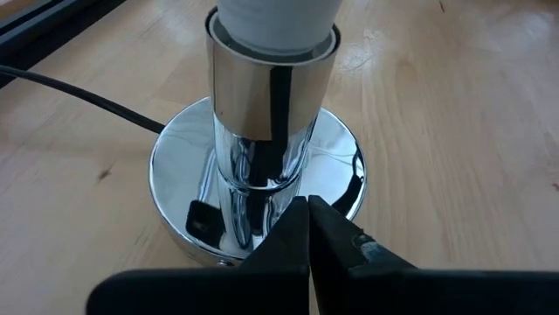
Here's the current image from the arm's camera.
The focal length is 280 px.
the shiny socket near (272, 80) depth	2.9 inches
the spot at (491, 176) distance from lens	8.3 inches
farther one between the spot at (507, 109) and the spot at (24, 117)	the spot at (507, 109)
the spot at (83, 143) distance to camera	8.0 inches
depth separation the spot at (261, 21) to the spot at (461, 80)	8.7 inches
